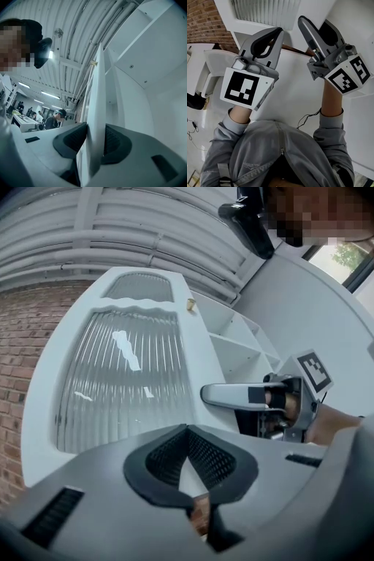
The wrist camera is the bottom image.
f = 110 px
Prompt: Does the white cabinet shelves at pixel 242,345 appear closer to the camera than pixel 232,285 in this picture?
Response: Yep

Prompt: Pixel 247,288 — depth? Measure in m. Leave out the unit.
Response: 1.156

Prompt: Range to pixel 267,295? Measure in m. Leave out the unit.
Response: 0.931

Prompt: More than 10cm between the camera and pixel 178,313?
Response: Yep

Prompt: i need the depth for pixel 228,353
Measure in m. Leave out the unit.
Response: 0.451

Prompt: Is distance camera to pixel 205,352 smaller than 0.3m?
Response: Yep

